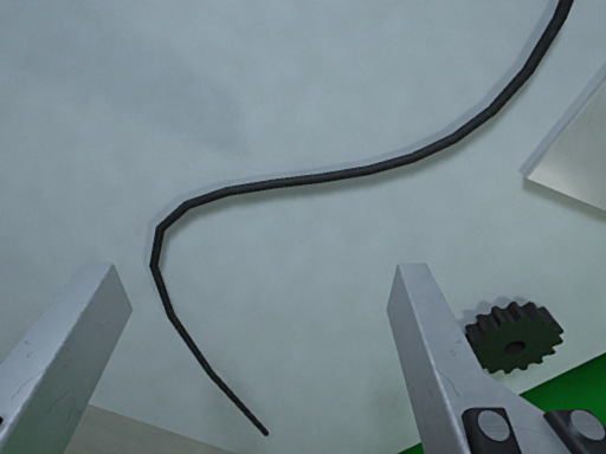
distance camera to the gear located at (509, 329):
16 cm
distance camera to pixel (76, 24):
10 cm
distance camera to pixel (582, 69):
11 cm
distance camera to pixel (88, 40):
10 cm
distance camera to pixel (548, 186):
13 cm
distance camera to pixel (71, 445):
25 cm
